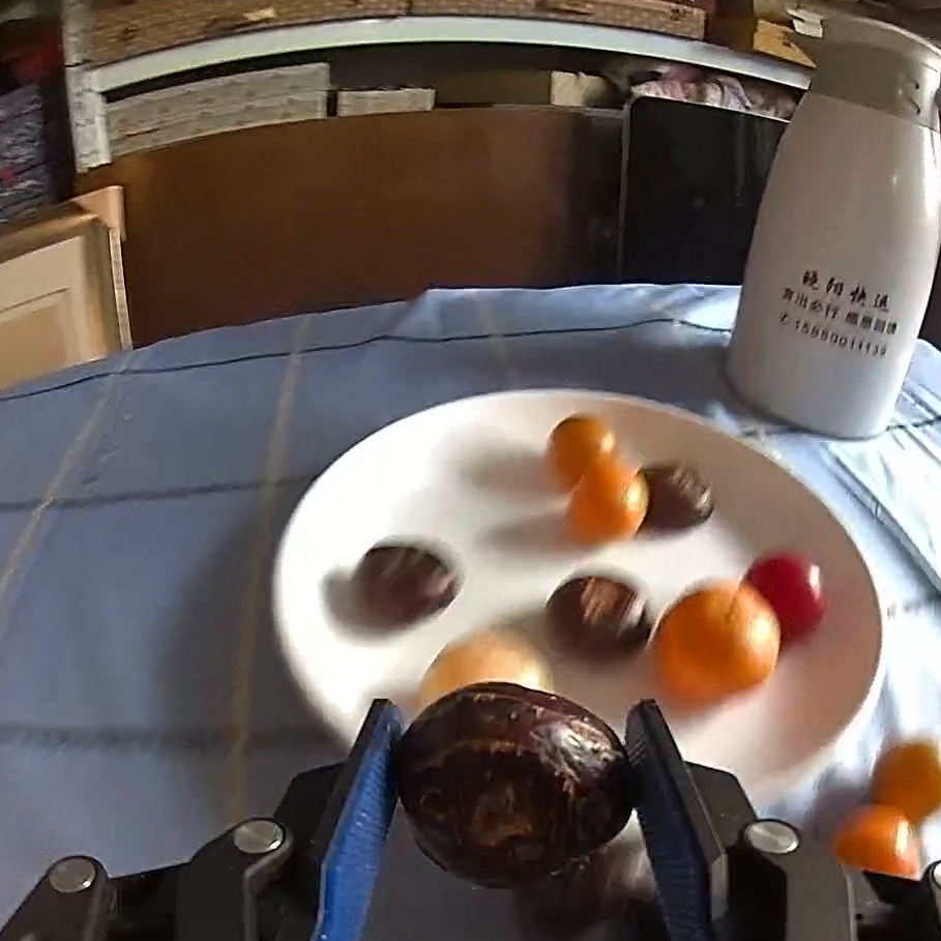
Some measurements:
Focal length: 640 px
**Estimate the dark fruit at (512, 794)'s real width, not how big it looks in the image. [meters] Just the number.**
0.041

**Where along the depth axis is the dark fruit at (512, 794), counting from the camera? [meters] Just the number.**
0.106

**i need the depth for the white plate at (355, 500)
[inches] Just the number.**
11.4

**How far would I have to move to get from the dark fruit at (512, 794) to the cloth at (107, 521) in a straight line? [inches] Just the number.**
12.4

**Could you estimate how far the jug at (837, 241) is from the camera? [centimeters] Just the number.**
32.9

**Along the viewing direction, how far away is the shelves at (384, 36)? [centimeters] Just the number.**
75.8

